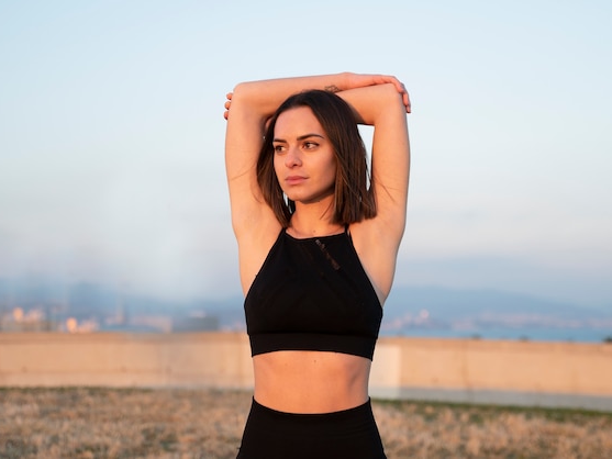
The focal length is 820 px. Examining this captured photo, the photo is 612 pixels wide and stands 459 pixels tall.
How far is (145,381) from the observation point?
11.9 meters

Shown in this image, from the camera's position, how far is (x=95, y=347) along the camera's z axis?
11976 mm

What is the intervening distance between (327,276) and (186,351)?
31.4 ft

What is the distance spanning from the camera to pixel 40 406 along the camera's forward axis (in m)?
8.94

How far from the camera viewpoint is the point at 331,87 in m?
3.31

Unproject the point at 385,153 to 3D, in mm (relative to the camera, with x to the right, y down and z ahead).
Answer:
(304, -294, 3156)

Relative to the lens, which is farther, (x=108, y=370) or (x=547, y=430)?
(x=108, y=370)

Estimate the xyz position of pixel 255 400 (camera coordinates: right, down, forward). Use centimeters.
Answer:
(-17, 59, 284)

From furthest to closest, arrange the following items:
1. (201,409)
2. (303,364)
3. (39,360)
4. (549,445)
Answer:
(39,360) → (201,409) → (549,445) → (303,364)

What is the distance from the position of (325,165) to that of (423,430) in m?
5.80

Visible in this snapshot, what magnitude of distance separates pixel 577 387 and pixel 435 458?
4.97m

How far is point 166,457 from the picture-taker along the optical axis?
6383mm

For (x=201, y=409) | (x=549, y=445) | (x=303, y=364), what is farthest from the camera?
(x=201, y=409)

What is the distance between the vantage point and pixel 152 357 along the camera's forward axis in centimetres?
1192

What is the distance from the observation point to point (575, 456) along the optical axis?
7096 mm

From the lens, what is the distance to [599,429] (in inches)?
340

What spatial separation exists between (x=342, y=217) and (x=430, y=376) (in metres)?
9.13

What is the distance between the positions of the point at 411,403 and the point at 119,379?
13.8ft

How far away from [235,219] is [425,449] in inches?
184

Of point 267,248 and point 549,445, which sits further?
point 549,445

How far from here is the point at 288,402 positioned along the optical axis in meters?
2.72

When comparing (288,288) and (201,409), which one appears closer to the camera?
(288,288)

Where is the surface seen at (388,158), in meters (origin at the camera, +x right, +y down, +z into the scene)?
(0.32, -0.27, 3.15)
